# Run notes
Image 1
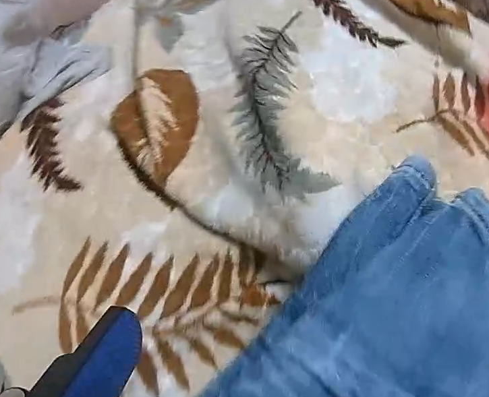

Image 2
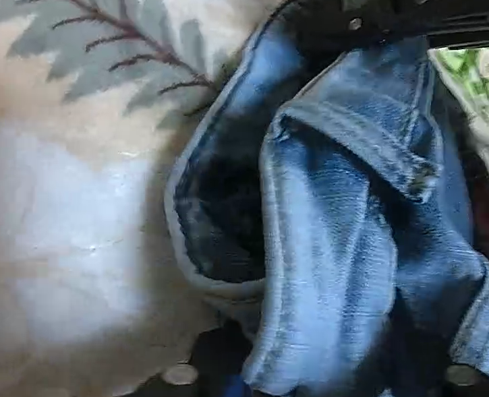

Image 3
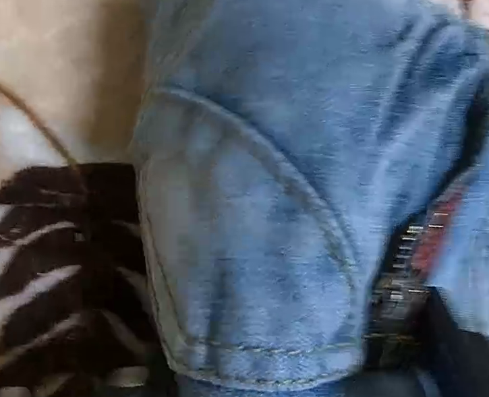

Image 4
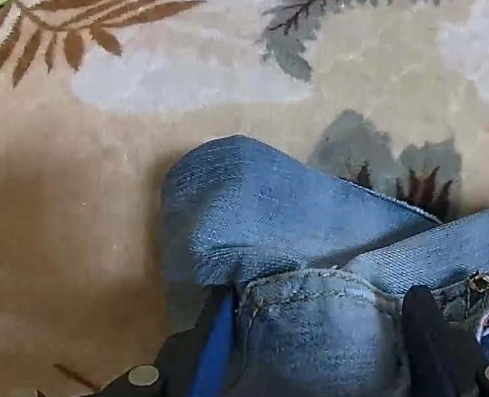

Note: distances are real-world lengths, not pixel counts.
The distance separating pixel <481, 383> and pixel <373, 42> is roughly 8.0 inches.
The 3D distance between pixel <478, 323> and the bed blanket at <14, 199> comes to 7.2 inches.
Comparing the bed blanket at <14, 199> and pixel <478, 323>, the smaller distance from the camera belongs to pixel <478, 323>.
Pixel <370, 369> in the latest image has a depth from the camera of 3.8 inches.
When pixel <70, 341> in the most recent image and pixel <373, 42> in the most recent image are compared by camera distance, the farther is pixel <373, 42> in the most recent image.
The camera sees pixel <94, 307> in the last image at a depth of 6.0 inches.
